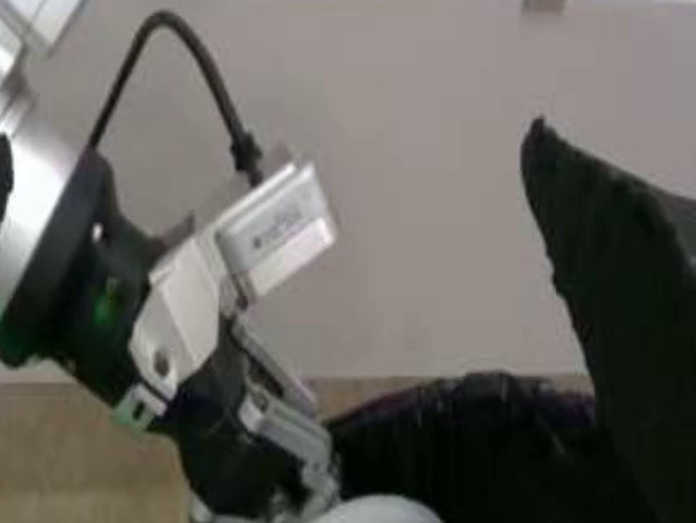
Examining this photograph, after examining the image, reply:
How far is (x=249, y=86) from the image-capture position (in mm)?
763

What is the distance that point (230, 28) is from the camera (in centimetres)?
73.1

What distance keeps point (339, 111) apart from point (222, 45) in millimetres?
138

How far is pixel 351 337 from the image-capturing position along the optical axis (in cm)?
95.3

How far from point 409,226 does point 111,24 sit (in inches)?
14.71

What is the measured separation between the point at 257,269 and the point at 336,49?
500 millimetres

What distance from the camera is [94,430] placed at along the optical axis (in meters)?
0.864

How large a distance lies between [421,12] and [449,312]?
0.987 feet

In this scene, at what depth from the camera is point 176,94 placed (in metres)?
0.746

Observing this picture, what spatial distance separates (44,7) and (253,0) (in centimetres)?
48.1

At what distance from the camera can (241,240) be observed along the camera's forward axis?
29.7 cm

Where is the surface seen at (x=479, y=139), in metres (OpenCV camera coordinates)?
(0.136, -0.100, 0.870)

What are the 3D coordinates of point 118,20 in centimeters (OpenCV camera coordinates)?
(-21.1, -16.6, 68.9)

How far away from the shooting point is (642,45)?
0.873 metres

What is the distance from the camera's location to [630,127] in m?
0.919

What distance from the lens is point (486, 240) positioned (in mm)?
938

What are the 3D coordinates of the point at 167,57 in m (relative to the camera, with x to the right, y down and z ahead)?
(-0.169, -0.144, 0.714)

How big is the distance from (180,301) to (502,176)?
0.660m
